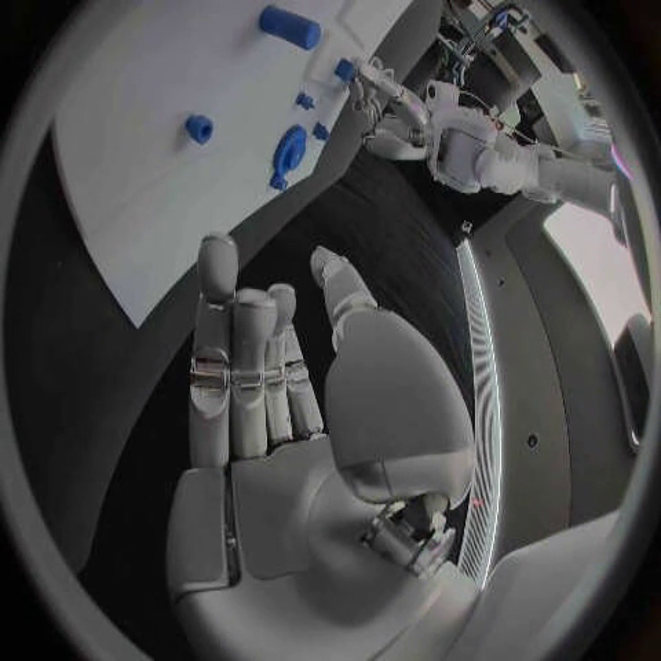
> Say the depth of point column 460, row 212. (in m) Digits only.
2.32
> Which one is closer to the lens, point column 192, row 208 or point column 481, row 236, in this image?
point column 192, row 208
> How far is point column 393, row 211 from me, looking through this camera? (in m) Digits only.
1.48
> Measure point column 192, row 208 to point column 460, row 212, straight line. (in m) Digits only.
3.52
